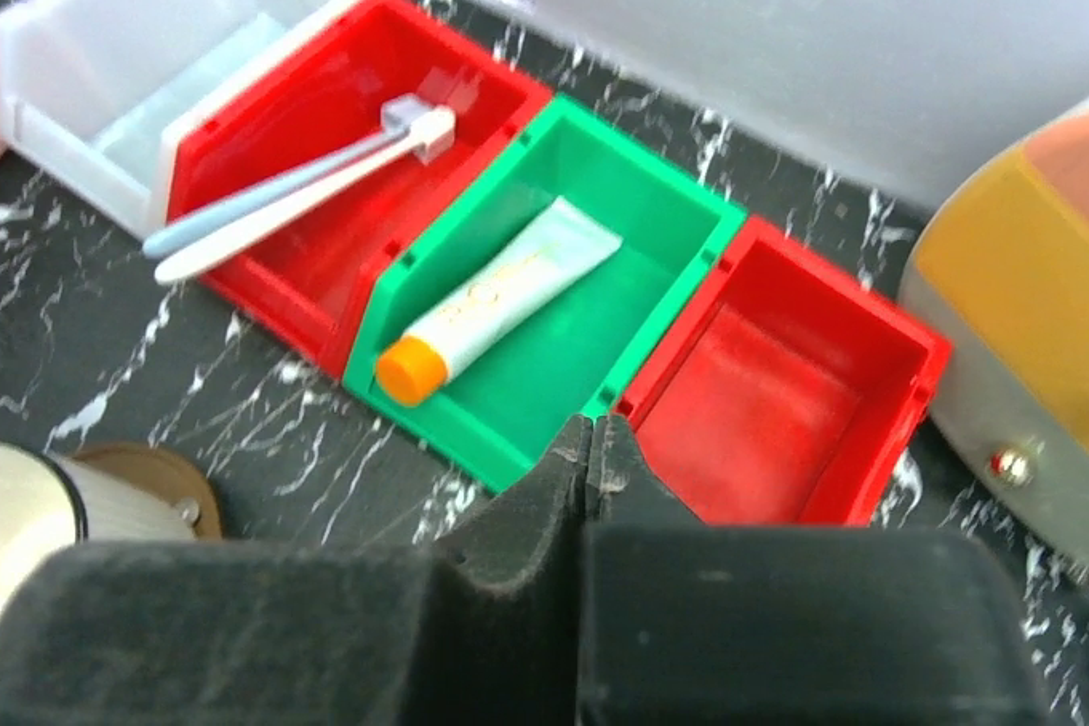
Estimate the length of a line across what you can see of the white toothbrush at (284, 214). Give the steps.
Physical size: about 18.4 cm
Endpoints: (159, 284), (454, 119)
Apparent size = sqrt((454 - 159)^2 + (284 - 119)^2) = 338 px
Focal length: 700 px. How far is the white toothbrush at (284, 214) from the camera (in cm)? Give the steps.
Depth = focal length * physical size / apparent size = 700 * 18.4 / 338 = 38.1 cm
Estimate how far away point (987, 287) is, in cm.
30.4
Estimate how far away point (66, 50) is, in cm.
36.6
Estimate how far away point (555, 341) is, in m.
0.395
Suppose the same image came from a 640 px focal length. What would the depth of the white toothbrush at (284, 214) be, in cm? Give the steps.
Depth = focal length * physical size / apparent size = 640 * 18.4 / 338 = 34.8 cm
